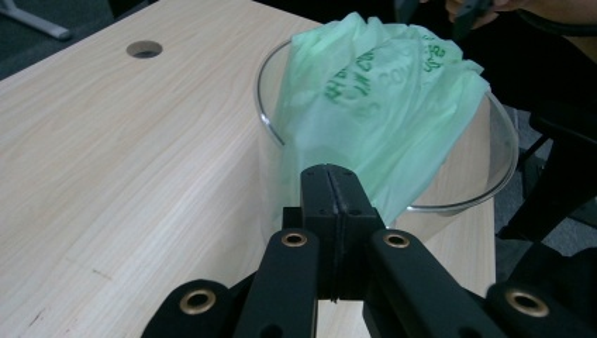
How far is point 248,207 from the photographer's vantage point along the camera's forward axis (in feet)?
1.02

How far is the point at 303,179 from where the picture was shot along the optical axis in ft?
0.39

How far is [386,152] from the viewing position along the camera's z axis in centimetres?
17.0

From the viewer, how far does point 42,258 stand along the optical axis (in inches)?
9.96

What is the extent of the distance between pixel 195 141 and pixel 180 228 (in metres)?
0.11

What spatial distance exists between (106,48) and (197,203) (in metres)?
0.31

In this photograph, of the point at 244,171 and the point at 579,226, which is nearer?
the point at 244,171

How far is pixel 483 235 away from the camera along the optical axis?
1.075 feet

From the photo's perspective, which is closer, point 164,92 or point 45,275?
point 45,275

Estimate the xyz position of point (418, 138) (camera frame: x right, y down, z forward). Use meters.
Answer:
(0.068, -0.017, 0.172)

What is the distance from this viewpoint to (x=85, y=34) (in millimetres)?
1591

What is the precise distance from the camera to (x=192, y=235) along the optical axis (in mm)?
283

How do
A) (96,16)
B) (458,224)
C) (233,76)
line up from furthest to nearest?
1. (96,16)
2. (233,76)
3. (458,224)

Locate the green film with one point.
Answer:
[373, 90]

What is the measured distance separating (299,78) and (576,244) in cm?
151.3

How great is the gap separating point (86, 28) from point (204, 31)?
5.197 ft

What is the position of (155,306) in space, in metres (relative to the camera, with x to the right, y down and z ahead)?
(-0.114, 0.109, 0.242)

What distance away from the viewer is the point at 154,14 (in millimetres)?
519
